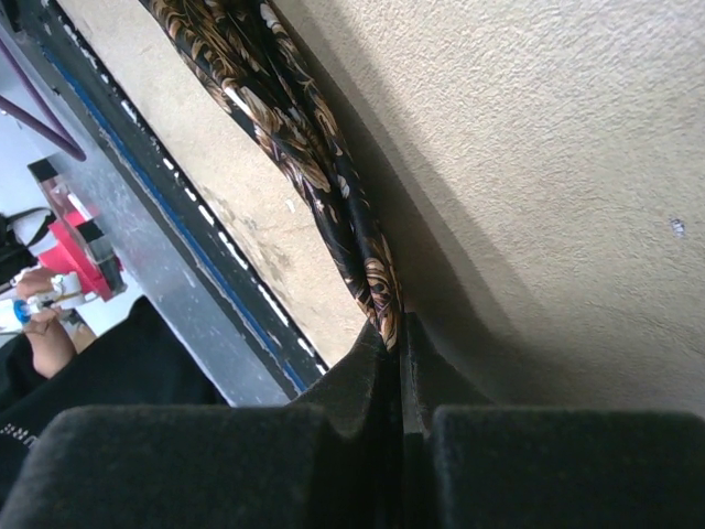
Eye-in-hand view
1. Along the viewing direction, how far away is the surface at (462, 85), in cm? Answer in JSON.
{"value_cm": 9.1}
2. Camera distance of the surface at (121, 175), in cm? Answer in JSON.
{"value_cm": 37.6}
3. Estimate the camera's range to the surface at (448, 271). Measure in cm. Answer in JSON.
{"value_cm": 13.0}
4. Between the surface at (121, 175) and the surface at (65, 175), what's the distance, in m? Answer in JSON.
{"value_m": 0.361}
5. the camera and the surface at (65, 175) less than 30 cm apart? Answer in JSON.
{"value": false}
